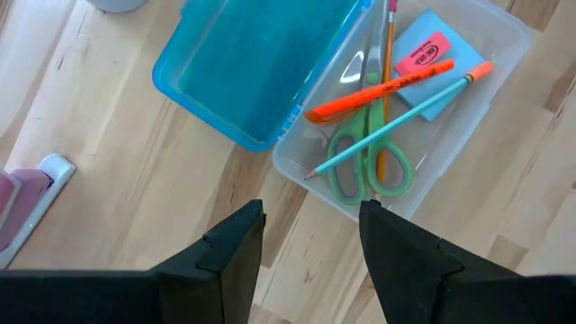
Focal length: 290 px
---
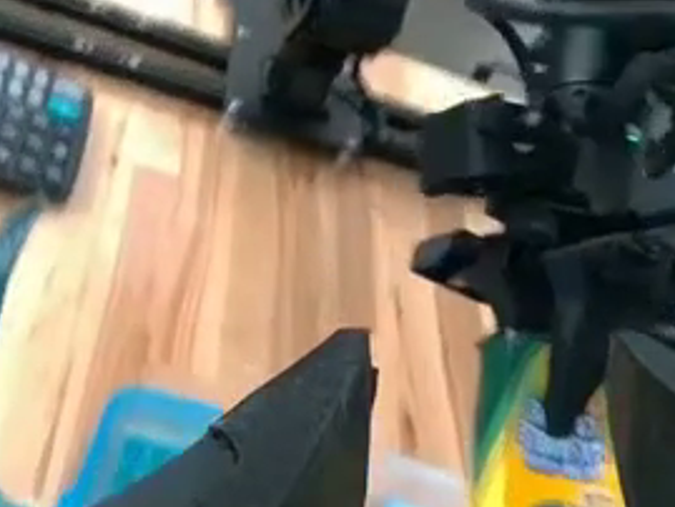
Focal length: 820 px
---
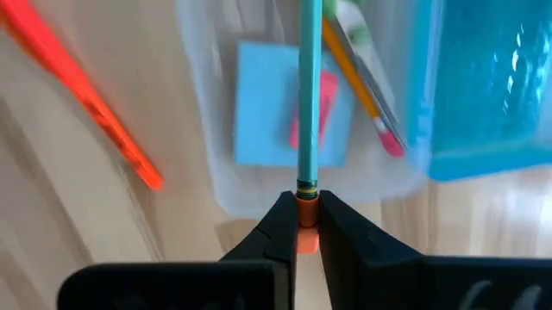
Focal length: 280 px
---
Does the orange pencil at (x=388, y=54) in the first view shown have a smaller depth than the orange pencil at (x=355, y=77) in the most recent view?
no
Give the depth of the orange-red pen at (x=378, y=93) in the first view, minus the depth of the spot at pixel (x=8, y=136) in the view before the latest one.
-320 millimetres
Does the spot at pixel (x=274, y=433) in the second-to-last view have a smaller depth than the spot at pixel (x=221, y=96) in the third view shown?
yes
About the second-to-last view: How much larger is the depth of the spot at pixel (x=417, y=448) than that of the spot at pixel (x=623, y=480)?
approximately 465 millimetres
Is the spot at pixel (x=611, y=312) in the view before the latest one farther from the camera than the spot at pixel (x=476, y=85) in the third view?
yes
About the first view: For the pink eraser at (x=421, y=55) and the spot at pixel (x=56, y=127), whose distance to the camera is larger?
the spot at pixel (x=56, y=127)
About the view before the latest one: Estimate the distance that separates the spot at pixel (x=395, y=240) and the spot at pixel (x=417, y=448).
approximately 198 millimetres
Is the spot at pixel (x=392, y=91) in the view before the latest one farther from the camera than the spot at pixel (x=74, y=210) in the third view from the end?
yes
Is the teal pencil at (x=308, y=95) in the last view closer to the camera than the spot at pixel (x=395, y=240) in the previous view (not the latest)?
yes
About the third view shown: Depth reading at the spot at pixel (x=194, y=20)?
approximately 163 millimetres
